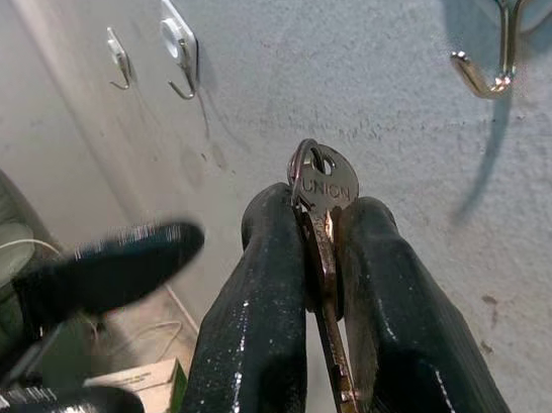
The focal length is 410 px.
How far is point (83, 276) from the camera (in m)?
0.16
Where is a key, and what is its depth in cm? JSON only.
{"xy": [323, 179], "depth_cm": 11.0}
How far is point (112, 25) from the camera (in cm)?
46.6
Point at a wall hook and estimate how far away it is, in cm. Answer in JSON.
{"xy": [181, 42], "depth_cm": 28.6}
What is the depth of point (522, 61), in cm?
10.7
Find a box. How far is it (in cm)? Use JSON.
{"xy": [158, 384], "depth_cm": 98.9}
